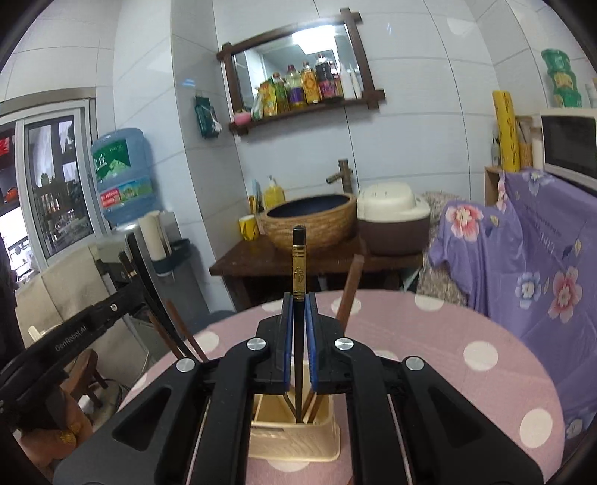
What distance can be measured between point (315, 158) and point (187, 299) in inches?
35.53

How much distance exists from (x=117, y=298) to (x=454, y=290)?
30.96 inches

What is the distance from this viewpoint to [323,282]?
102.8 cm

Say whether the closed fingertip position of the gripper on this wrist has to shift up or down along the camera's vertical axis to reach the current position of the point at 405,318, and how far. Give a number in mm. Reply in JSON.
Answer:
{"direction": "down", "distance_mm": 122}

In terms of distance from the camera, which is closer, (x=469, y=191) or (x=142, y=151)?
(x=142, y=151)

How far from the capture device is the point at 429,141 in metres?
0.879

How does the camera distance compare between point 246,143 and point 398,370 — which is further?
point 246,143

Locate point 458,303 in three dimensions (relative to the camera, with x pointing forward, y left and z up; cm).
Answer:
(57.8, -50.8, -19.7)

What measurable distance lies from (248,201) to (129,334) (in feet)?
3.225

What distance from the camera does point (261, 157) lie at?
1.125 meters

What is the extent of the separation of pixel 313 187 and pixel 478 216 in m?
0.776

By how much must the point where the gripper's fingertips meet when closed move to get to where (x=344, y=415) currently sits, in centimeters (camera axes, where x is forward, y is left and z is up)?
(12.6, -6.6, -21.5)

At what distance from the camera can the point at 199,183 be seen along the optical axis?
867 mm

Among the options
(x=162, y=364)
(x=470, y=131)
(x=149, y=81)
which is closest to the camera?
(x=162, y=364)

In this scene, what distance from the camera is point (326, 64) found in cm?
77.2

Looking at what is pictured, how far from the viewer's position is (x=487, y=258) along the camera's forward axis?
20.24 inches

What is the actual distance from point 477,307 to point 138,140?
4.553 feet

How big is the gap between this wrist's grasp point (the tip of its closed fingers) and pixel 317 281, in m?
0.944

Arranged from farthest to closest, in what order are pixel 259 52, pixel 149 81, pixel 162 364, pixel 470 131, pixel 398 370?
pixel 259 52 > pixel 470 131 > pixel 149 81 > pixel 162 364 > pixel 398 370

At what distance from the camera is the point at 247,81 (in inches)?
38.77

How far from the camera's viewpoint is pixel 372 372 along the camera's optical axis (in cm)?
6.1

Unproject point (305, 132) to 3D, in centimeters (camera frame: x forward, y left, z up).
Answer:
(102.3, -3.4, 52.5)

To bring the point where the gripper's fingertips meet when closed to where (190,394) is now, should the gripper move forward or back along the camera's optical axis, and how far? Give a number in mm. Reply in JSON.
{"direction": "back", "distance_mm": 77}

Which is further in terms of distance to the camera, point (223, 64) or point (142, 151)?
point (223, 64)

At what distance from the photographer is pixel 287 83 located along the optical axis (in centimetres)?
88.2

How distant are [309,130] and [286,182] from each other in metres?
0.296

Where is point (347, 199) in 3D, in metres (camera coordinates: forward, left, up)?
(0.906, -0.199, 0.171)
